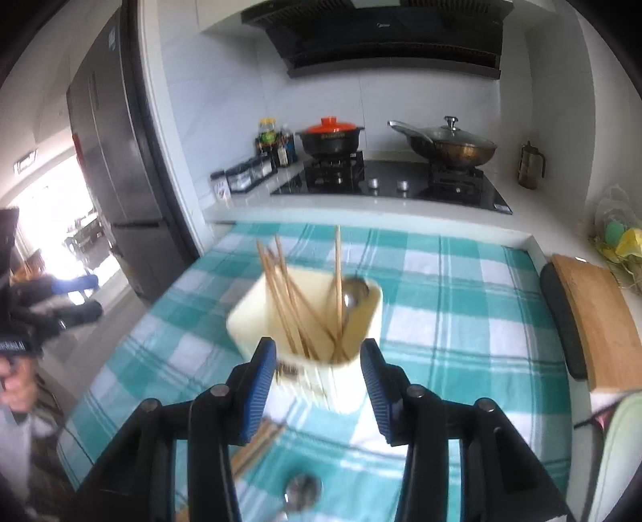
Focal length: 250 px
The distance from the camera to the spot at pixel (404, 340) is 36.2cm.
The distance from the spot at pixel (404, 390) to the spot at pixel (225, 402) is 6.2cm.
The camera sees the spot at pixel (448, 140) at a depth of 54.6cm.
